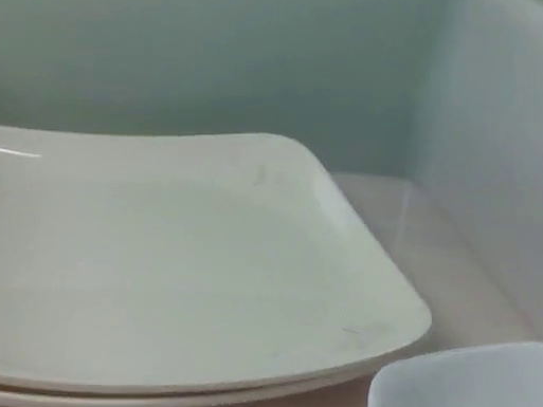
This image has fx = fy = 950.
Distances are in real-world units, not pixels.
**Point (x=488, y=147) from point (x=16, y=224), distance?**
26.8 cm

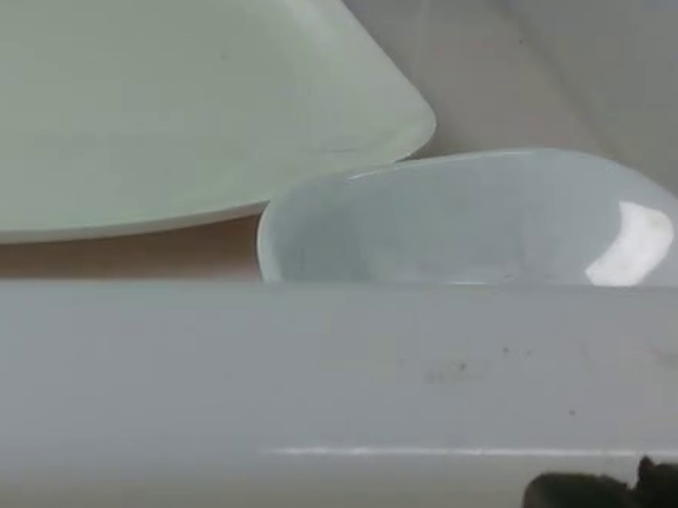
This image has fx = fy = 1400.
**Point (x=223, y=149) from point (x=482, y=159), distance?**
8.5 cm

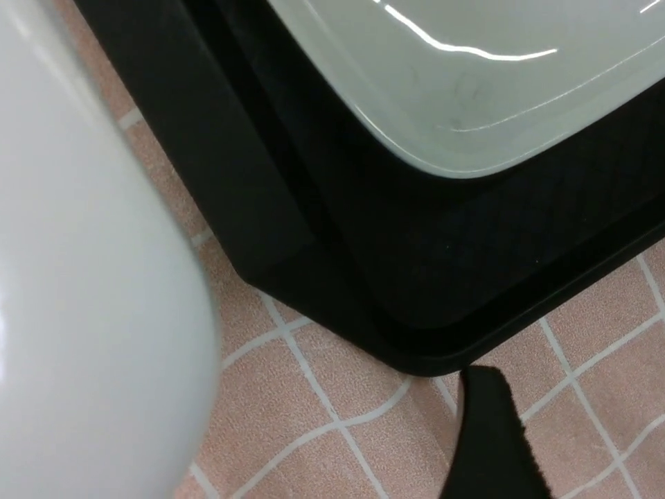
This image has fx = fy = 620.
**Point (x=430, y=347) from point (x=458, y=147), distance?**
7.1 cm

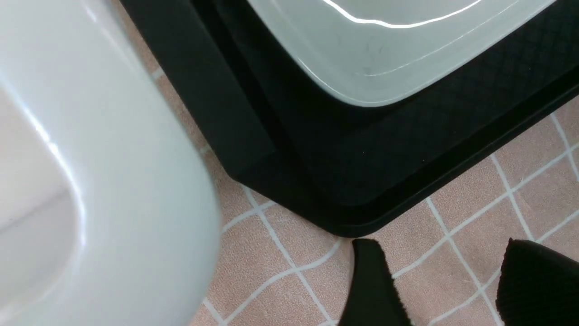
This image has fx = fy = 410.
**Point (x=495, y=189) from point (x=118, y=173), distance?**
21.2 cm

